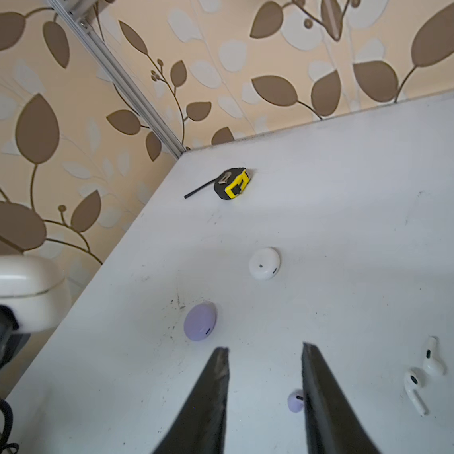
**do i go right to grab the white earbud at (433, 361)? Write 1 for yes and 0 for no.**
1

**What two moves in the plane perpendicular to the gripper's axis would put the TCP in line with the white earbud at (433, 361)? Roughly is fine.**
right 16 centimeters and down 14 centimeters

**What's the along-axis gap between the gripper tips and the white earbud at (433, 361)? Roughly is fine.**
~10 centimeters

